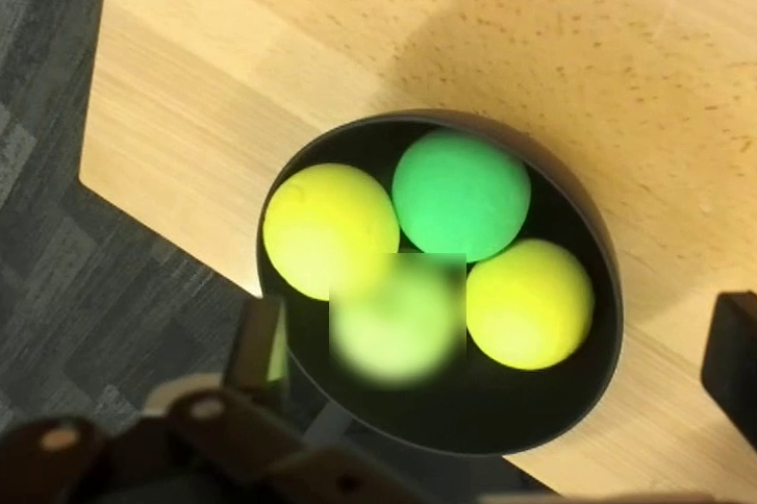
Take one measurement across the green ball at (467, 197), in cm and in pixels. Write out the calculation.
Actual size ≈ 5.8 cm
Opposite edges: (392, 181), (526, 211)
Size in pixels = √((526 − 392)² + (211 − 181)²) = 137 px
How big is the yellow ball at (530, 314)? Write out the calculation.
Actual size ≈ 5.8 cm
Opposite edges: (530, 240), (530, 369)
Size in pixels = 369 − 240 = 129 px
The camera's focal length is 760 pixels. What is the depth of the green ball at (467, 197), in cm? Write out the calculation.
Depth = focal length × actual size ÷ size in pixels = 760 × 5.8 ÷ 137 = 32.2 cm
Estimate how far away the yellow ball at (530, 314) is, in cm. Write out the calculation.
Depth = focal length × actual size ÷ size in pixels = 760 × 5.8 ÷ 129 = 34.2 cm
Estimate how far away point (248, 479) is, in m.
0.099
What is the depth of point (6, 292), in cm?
203.5
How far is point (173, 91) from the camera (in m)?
0.411
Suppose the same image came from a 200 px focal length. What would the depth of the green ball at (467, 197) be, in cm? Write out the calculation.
Depth = focal length × actual size ÷ size in pixels = 200 × 5.8 ÷ 137 = 8.5 cm
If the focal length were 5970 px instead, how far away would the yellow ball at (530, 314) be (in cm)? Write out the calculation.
Depth = focal length × actual size ÷ size in pixels = 5970 × 5.8 ÷ 129 = 268.4 cm
